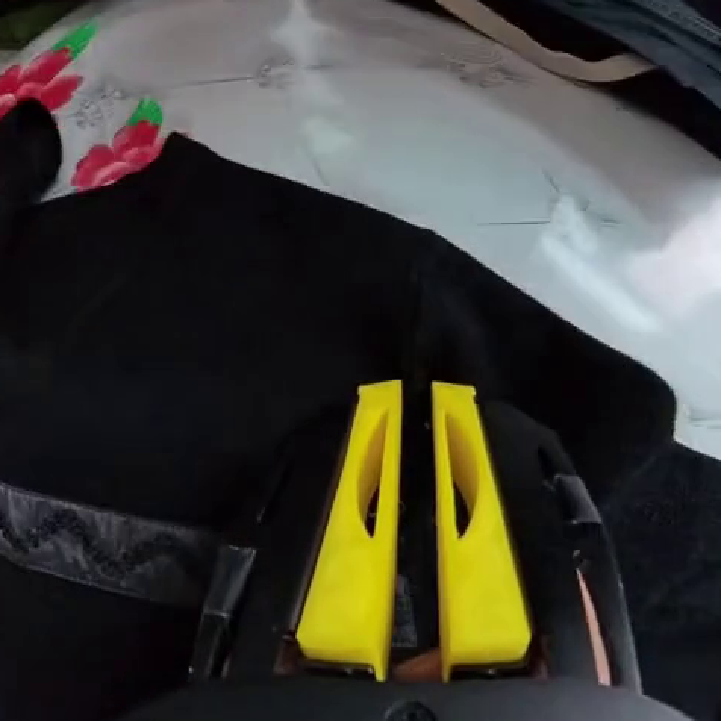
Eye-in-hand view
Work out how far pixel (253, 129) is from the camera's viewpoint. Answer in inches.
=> The camera is 9.2 inches from pixel (253, 129).
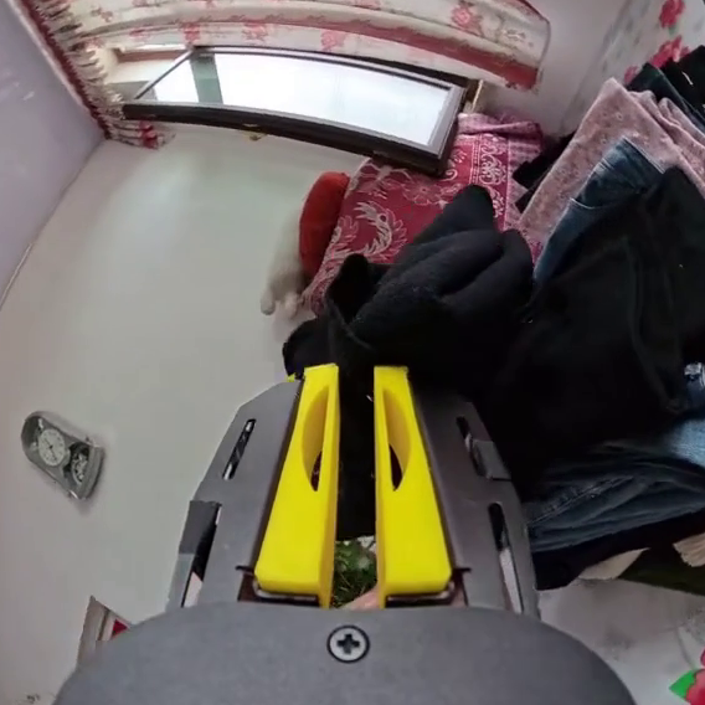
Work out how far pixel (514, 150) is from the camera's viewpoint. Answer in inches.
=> The camera is 46.9 inches from pixel (514, 150).
